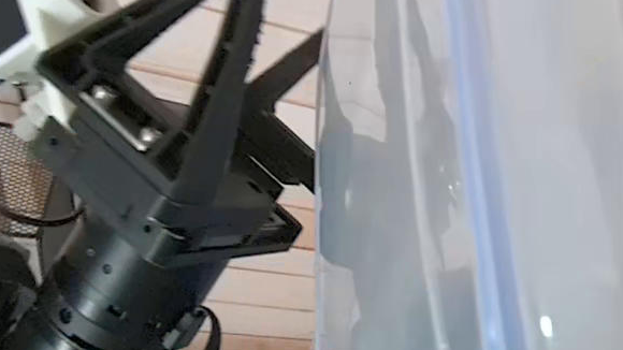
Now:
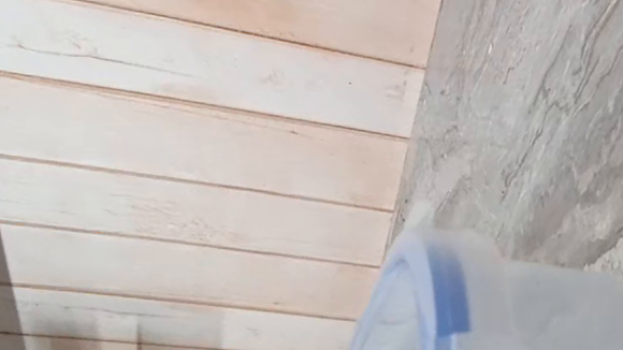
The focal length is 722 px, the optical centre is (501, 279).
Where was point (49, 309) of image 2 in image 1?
hidden
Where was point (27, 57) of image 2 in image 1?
out of view
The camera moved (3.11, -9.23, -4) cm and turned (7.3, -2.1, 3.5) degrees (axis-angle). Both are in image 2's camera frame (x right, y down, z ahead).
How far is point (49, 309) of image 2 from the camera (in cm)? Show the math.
In image 1: hidden, so can't triangulate
Estimated depth: about 71.3 cm
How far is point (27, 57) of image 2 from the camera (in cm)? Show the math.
In image 1: out of view, so can't triangulate
Estimated depth: about 54.0 cm
